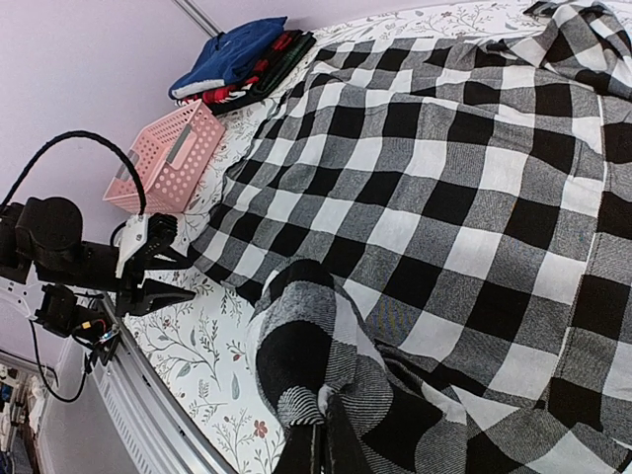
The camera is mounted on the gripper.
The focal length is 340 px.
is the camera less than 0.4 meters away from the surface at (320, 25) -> Nope
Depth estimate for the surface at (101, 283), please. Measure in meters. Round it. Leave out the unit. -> 0.33
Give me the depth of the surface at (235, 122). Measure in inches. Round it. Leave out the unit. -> 24
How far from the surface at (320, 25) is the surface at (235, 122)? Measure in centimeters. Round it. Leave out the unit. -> 30
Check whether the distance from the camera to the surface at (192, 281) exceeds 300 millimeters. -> Yep
